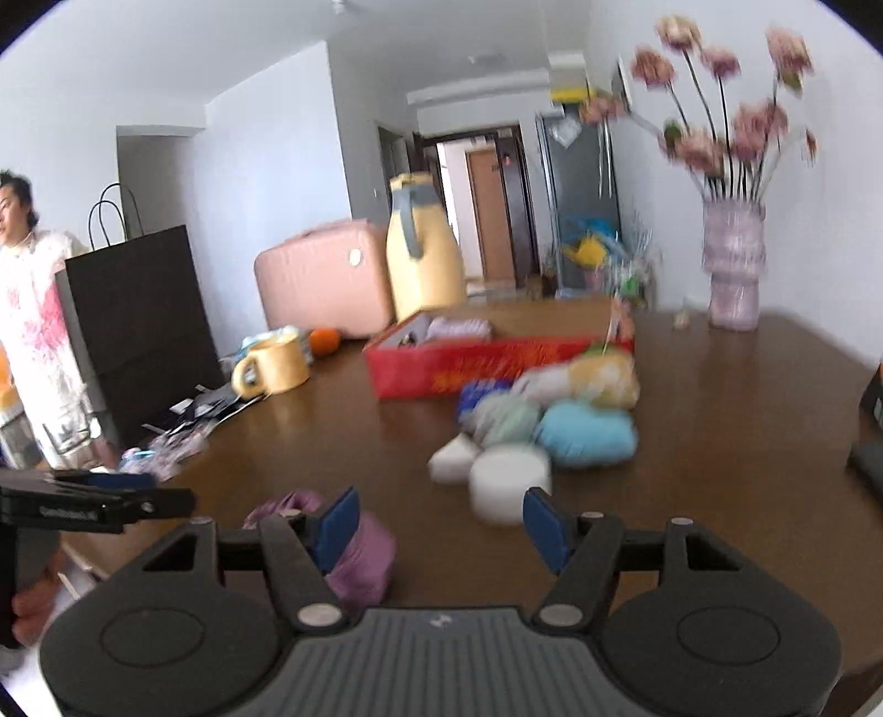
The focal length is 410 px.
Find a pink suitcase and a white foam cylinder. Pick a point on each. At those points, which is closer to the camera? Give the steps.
Pink suitcase: pixel (326, 277), depth ≈ 79.1 cm
White foam cylinder: pixel (504, 471), depth ≈ 29.7 cm
Depths: 29.7 < 79.1
Closer to the camera: white foam cylinder
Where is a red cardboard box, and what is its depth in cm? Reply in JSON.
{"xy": [572, 322], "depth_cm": 64.1}
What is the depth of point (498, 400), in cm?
37.2
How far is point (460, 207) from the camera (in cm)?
489.7
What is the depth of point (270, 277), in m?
0.808
